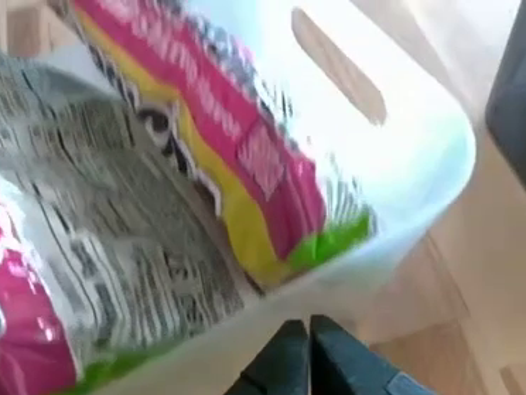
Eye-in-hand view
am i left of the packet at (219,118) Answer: no
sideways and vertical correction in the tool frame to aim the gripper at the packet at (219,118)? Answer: Move the gripper 2.3 cm to the left and 4.6 cm up.
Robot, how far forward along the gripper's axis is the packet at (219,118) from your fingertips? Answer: Looks like 3.8 cm.
